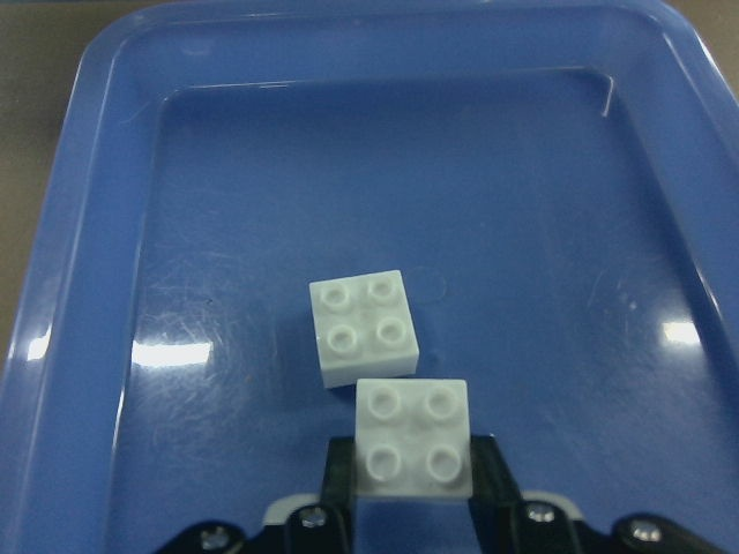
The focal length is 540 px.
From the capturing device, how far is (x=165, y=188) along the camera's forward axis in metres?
0.227

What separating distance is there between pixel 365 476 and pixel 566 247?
12.5cm

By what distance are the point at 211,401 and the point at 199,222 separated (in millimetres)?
76

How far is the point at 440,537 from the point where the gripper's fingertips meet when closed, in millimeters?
23

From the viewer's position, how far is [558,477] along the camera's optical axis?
0.172 meters

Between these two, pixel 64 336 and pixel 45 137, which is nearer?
pixel 64 336

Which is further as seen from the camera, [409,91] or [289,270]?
[409,91]

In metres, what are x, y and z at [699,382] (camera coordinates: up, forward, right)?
(-0.037, 0.187, 0.114)

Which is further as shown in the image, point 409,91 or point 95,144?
point 409,91

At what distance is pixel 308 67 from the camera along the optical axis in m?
0.253

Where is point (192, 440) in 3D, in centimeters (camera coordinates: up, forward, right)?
(-5.4, 17.6, -5.9)

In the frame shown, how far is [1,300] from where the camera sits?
20.2cm

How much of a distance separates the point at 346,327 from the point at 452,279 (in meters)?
0.054

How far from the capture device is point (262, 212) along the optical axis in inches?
8.71

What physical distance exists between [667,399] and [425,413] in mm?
94

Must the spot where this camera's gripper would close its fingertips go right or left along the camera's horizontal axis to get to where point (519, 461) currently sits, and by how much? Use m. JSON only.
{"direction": "right", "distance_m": 0.036}

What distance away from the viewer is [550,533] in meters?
0.106

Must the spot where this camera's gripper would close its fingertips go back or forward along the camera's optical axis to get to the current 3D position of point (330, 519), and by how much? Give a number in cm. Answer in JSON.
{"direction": "back", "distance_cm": 4.8}

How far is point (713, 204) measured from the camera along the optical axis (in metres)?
0.207

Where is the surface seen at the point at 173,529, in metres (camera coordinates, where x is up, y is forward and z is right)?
(-0.077, 0.163, -0.060)

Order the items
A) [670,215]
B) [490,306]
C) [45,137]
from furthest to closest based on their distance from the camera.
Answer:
[45,137], [670,215], [490,306]

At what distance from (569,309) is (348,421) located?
3.61 inches

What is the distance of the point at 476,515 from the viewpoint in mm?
143

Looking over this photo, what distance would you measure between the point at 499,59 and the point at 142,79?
0.547 feet

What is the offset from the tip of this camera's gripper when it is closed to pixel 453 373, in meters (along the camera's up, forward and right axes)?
(0.024, 0.028, 0.017)

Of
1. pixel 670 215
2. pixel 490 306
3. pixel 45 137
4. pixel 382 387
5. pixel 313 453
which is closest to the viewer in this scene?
pixel 382 387

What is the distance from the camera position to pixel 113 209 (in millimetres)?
209
